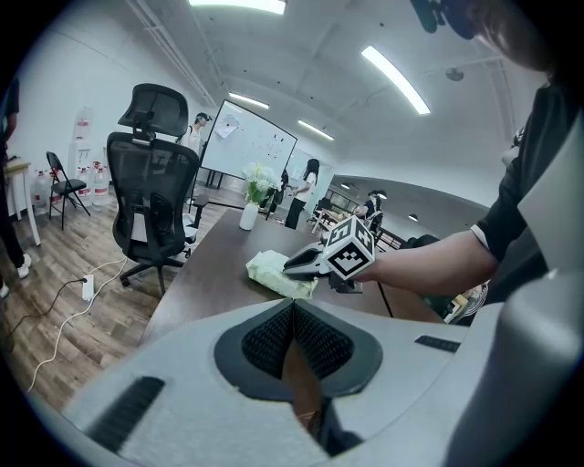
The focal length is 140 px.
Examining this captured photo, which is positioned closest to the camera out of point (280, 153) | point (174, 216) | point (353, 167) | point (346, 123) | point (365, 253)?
point (365, 253)

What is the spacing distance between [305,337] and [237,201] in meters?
4.170

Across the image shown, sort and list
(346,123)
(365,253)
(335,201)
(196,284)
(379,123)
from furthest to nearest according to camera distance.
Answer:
(335,201) > (346,123) > (379,123) > (196,284) > (365,253)

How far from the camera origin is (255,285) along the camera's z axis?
328 mm

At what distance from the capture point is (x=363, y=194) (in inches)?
190.63

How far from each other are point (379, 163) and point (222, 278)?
184.83 inches

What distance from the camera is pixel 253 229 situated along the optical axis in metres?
0.634

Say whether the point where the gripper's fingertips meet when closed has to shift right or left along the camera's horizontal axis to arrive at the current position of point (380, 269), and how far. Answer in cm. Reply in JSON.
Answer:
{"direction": "right", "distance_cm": 16.2}

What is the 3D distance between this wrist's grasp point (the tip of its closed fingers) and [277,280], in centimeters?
22.5

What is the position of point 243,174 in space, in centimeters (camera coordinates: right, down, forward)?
(-17.4, -20.5, 46.6)

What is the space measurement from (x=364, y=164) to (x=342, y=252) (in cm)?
498.2

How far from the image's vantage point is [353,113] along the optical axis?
9.970 feet

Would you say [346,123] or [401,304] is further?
[346,123]

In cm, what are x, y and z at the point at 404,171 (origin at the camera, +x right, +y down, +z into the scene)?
(280.1, -145.6, 267.5)

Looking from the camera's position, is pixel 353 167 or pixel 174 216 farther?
pixel 353 167

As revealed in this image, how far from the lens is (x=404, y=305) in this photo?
49.5cm

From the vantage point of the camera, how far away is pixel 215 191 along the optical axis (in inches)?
150.76

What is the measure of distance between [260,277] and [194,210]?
247.3cm

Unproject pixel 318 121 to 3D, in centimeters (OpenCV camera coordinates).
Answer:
(94.9, -372.6, 392.7)

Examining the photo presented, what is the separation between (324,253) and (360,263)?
0.064m

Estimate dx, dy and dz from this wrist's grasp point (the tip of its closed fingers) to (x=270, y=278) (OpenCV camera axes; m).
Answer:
(-0.058, 0.063, 0.213)

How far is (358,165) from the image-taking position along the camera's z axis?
14.012 feet

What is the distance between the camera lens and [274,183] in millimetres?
502

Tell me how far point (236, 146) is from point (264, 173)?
1.534m

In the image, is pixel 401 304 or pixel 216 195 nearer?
pixel 401 304

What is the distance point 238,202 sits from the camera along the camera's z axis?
3.775 meters

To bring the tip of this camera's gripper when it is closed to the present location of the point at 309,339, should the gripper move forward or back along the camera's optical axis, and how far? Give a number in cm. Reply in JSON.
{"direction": "back", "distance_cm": 3.0}
